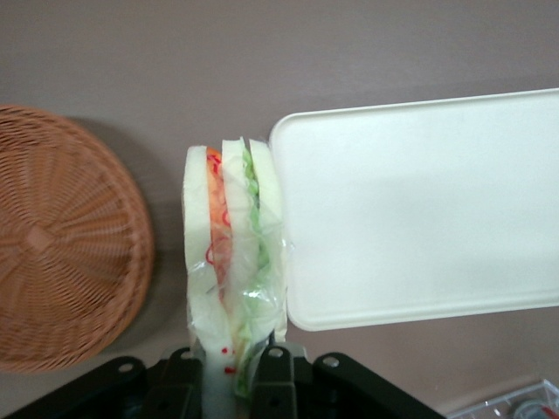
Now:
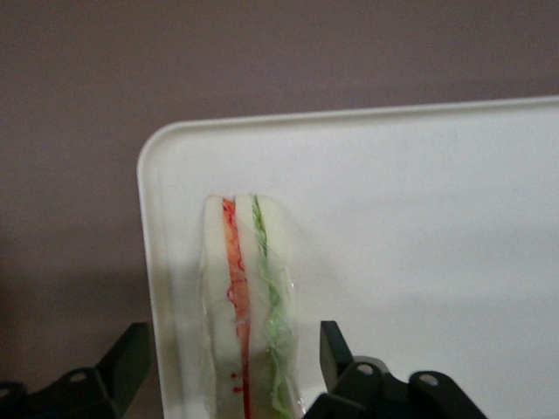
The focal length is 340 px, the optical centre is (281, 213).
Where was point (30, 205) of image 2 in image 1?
hidden
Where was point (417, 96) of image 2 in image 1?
[440, 93]
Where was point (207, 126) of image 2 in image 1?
[310, 114]
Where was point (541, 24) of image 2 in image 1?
[524, 43]
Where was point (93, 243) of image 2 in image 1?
hidden
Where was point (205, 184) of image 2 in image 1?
[308, 150]
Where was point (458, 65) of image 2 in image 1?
[468, 72]
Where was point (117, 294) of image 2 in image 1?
hidden
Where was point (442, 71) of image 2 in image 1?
[456, 76]
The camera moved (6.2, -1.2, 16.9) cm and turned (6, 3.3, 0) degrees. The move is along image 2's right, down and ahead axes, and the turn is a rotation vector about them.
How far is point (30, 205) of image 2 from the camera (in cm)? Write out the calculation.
Match in image 1: hidden, so can't triangulate
Depth ≈ 23.6 cm
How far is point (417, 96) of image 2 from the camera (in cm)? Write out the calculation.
Match in image 1: (440, 93)
Lens distortion: small
Without the rotation = (440, 93) rotated by (-6, -3.3, 0) degrees = (412, 134)
Shift in y = 134 − 96 = 38 px
Pixels from centre = 134 − 213 = -79 px
Depth = (focal length × move down − pixels from centre × move ahead) ÷ shift = (340 × (-1.2) − (-79) × 16.9) ÷ 38 = (-408 − (-1335.1)) ÷ 38 = 927.1 ÷ 38 = 24.4 cm
